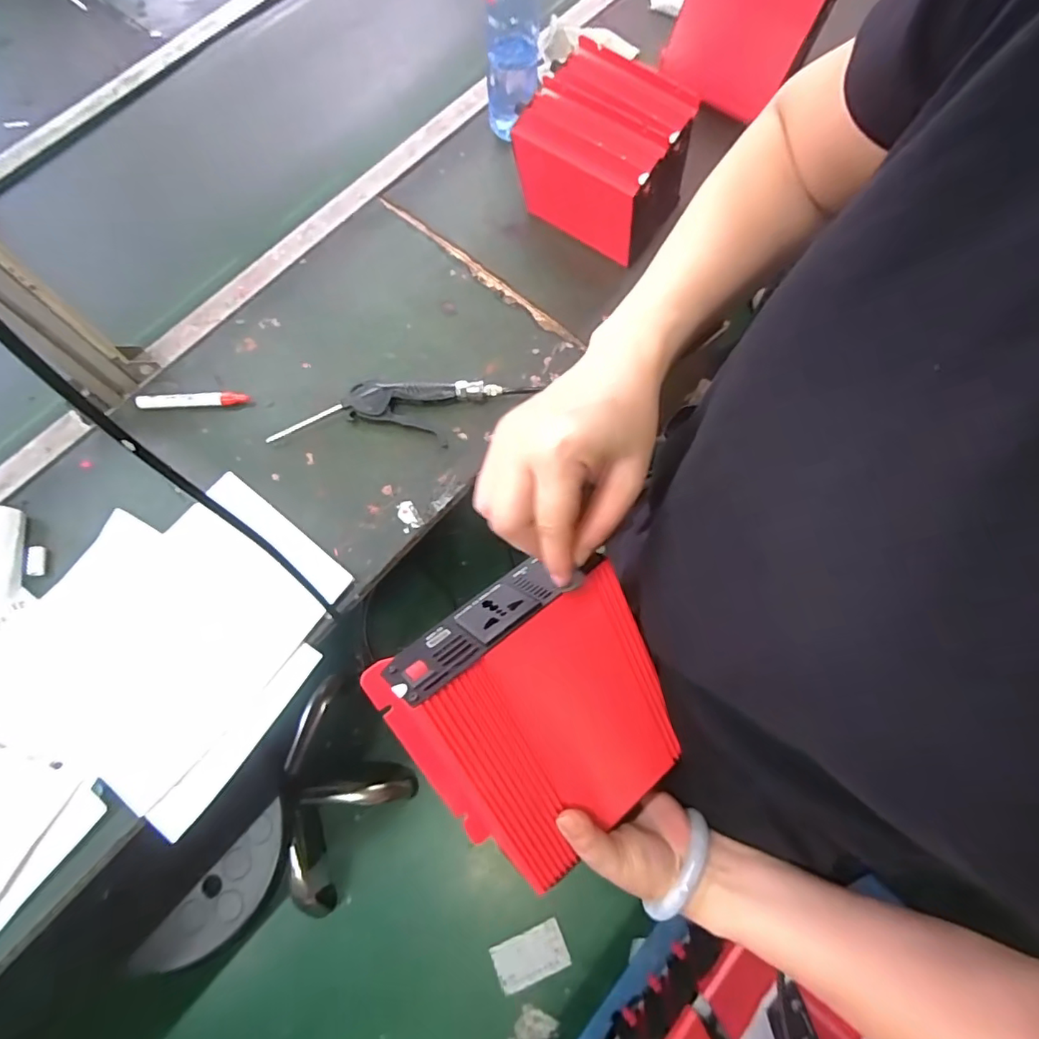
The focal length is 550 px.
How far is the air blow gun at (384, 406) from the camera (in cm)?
65.8
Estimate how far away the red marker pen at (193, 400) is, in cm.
66.7
